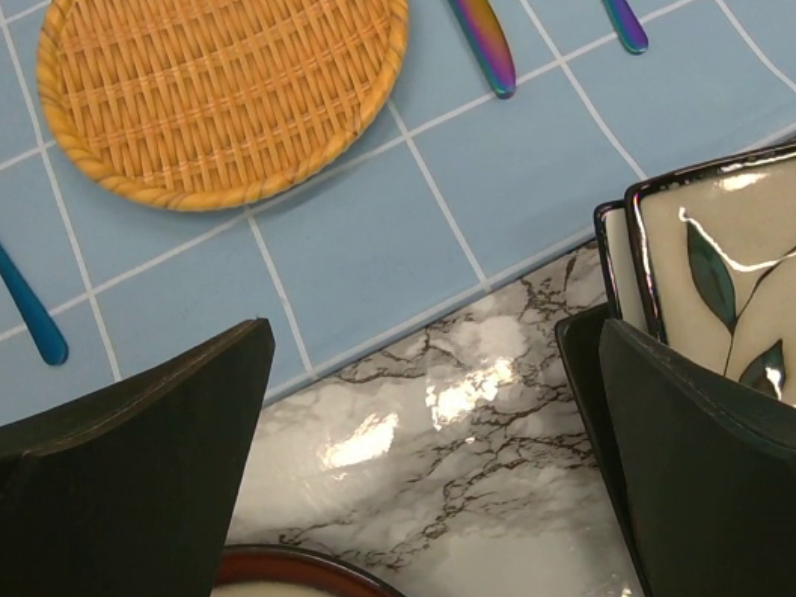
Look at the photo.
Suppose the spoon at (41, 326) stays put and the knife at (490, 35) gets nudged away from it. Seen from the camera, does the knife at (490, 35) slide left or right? right
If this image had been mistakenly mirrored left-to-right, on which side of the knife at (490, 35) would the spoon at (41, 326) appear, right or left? right
